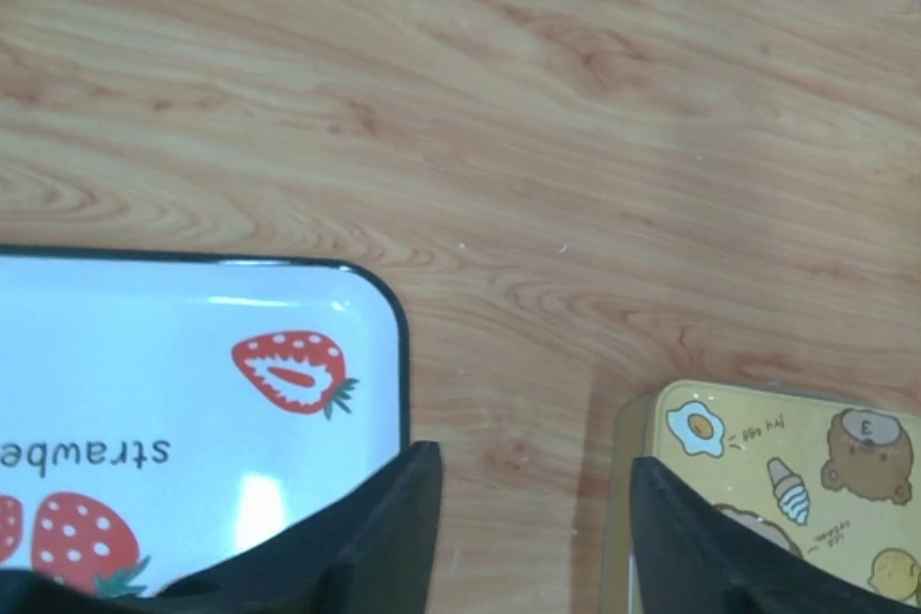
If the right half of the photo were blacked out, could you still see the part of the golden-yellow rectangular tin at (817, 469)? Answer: No.
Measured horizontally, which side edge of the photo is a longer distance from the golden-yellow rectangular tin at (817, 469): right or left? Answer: Left.
